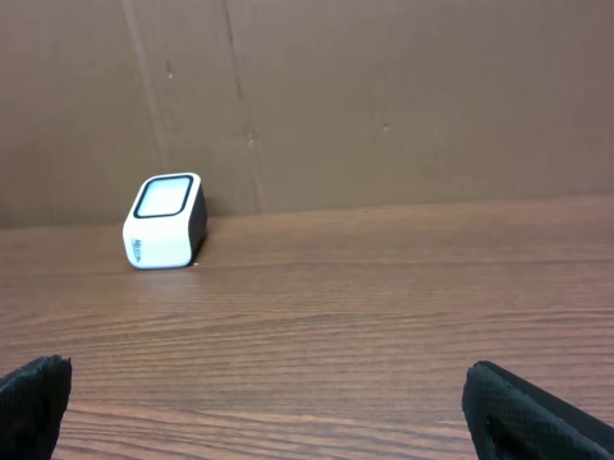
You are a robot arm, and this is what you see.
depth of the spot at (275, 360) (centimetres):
36
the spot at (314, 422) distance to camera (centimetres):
30
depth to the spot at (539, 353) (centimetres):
34
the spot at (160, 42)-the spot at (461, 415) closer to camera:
spot at (461, 415)
